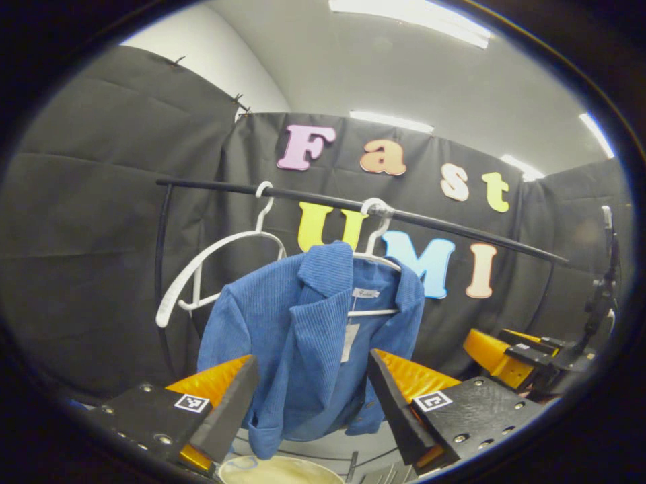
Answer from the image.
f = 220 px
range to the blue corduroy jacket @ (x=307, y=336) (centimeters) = 23
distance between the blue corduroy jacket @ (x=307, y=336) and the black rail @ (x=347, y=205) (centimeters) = 22
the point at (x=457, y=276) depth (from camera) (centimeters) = 82
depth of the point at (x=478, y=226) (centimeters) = 80
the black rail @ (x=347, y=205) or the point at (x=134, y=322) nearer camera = black rail @ (x=347, y=205)
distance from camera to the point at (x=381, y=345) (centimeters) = 35
